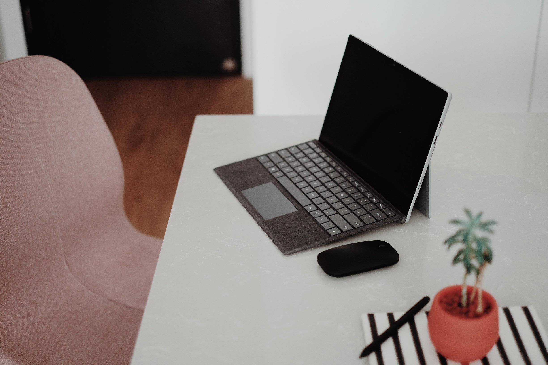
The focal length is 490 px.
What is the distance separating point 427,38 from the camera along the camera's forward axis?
171 centimetres

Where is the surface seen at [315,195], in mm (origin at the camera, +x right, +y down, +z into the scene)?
(73, 23, 858)

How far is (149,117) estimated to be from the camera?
9.58 ft

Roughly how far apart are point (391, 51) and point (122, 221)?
115 centimetres

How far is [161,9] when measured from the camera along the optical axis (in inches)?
124

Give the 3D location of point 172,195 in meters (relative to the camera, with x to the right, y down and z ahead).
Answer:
(-0.47, 0.06, 2.25)

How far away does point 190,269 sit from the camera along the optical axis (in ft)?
2.29

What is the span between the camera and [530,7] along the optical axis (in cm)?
159

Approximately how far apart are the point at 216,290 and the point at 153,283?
89 mm

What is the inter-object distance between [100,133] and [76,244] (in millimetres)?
234

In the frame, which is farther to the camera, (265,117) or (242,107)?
(242,107)

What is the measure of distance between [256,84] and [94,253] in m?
1.10

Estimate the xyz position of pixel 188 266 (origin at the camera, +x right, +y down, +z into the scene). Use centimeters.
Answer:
(-12, 12, 70)

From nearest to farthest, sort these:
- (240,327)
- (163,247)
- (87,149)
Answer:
(240,327)
(163,247)
(87,149)

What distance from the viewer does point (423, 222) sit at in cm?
80

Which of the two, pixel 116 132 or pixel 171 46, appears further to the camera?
pixel 171 46

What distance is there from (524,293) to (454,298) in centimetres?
18

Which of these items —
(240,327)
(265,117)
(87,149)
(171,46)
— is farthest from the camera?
(171,46)

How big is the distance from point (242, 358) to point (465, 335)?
25 cm

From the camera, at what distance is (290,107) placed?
193 centimetres

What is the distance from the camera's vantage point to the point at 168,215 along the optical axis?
7.04 ft

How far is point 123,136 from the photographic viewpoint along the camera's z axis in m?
2.72

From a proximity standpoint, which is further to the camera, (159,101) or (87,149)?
(159,101)
